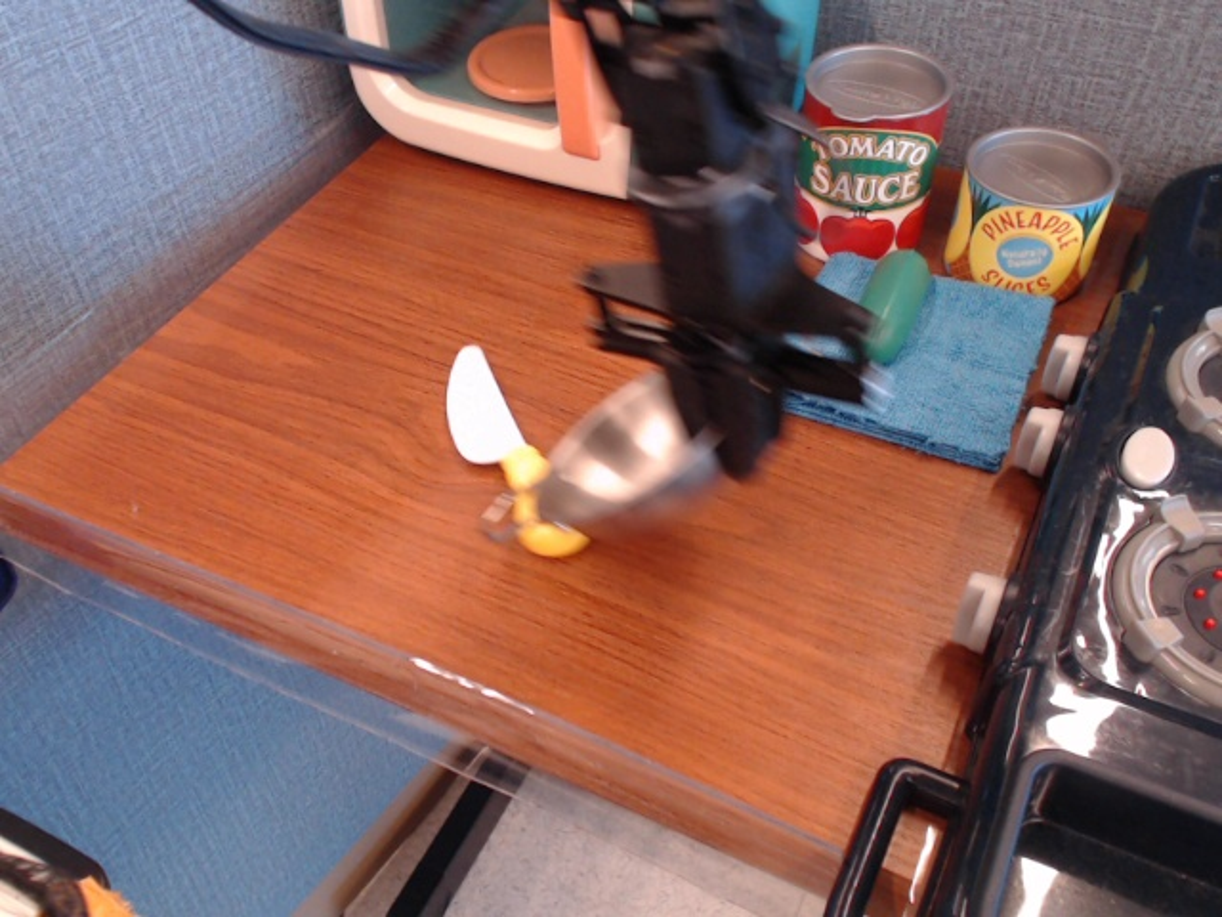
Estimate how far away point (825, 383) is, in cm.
35.0
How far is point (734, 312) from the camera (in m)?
0.345
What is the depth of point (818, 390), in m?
0.354
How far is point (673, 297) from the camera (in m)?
0.355
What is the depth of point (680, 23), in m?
0.322
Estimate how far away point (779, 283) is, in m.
0.357
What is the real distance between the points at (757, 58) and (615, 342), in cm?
11.9
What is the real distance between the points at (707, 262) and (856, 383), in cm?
5.7
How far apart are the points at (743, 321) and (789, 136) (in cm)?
5.6
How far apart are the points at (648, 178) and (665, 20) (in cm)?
4.4
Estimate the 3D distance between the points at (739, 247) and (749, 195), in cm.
1.5
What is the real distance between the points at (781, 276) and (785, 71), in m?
0.063
